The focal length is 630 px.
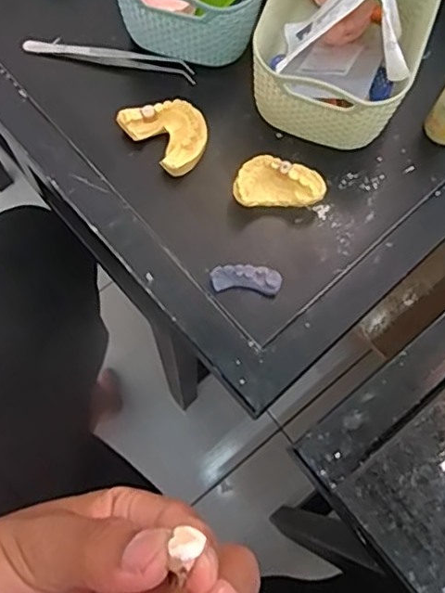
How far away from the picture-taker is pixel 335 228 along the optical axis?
0.480 m

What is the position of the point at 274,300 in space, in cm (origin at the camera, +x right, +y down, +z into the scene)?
(3.9, 0.2, 46.6)

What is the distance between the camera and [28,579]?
203 millimetres

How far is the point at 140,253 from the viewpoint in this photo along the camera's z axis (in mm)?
466

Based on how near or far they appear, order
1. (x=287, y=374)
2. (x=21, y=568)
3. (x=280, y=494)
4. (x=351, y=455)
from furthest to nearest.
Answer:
(x=280, y=494) > (x=287, y=374) > (x=351, y=455) > (x=21, y=568)

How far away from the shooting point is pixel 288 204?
46.9 cm

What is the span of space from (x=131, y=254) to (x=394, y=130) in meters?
0.238

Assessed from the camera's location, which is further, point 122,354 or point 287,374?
point 122,354

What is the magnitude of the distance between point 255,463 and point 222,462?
0.188 ft

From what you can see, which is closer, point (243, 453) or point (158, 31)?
point (158, 31)

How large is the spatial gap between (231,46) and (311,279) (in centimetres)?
19.6

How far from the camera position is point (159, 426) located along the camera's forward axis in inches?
43.97

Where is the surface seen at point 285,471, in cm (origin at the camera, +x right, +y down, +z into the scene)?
(10.5, 29.3, 107.0)

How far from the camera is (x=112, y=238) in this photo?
469 mm

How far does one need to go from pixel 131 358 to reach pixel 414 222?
0.739 meters

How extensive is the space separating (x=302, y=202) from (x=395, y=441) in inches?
7.23

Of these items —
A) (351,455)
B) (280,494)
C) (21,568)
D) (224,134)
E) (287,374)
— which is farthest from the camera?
(280,494)

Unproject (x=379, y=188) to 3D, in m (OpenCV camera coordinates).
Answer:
(0.124, -0.085, 0.489)

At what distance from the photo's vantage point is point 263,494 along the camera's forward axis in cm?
106.7

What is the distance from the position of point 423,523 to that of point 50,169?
0.356 m

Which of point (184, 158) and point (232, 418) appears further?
point (232, 418)

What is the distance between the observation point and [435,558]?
35.2 cm

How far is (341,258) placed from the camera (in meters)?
0.474
